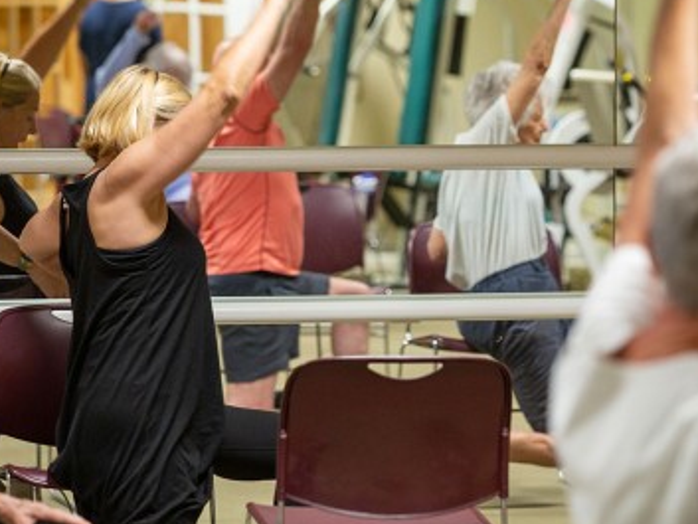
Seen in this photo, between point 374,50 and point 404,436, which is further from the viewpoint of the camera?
point 374,50

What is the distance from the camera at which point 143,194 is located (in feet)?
20.9

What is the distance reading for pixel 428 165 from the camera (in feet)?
26.6

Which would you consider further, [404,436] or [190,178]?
[190,178]

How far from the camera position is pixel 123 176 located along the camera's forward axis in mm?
6350

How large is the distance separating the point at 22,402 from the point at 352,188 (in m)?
7.58

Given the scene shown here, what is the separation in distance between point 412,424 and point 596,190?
9408 mm

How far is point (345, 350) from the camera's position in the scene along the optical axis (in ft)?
42.4

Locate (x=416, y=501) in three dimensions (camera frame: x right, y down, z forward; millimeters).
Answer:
(132, 471, 7206)

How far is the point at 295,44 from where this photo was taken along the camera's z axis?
9728 millimetres

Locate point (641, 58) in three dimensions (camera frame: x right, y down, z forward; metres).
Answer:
(1.32, -0.92, 16.53)

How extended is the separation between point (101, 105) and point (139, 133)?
0.49ft

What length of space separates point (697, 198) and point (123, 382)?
3.19 meters

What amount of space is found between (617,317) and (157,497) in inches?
118

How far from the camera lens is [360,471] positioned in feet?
23.6

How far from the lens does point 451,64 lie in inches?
704

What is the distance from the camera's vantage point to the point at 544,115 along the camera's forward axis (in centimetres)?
1118

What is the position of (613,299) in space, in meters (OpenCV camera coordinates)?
(0.27, 0.04, 3.77)

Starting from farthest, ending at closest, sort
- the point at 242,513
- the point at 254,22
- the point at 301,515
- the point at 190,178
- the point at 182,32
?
1. the point at 182,32
2. the point at 190,178
3. the point at 242,513
4. the point at 301,515
5. the point at 254,22

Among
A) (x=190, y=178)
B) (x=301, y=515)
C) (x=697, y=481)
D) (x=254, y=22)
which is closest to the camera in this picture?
(x=697, y=481)

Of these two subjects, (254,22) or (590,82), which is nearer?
(254,22)

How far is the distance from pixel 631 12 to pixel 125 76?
9.62 metres

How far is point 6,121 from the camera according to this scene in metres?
8.85
